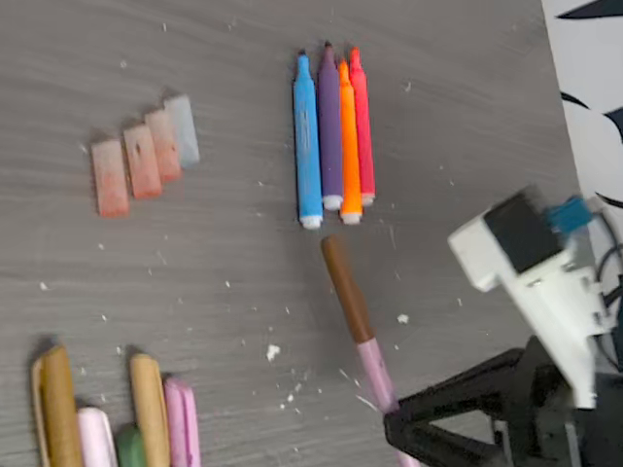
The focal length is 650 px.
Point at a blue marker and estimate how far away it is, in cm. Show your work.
Pixel: (301, 84)
Edge pixels: (301, 52), (311, 227)
Apparent size = sqrt((311 - 301)^2 + (227 - 52)^2) = 175 px
Physical size ≈ 12.0 cm
Depth = focal length * physical size / apparent size = 650 * 12.0 / 175 = 44.6 cm
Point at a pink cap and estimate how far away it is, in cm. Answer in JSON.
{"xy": [185, 428], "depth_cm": 32.9}
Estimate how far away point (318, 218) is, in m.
0.436
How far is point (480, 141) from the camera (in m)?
0.640
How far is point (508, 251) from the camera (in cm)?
31.4
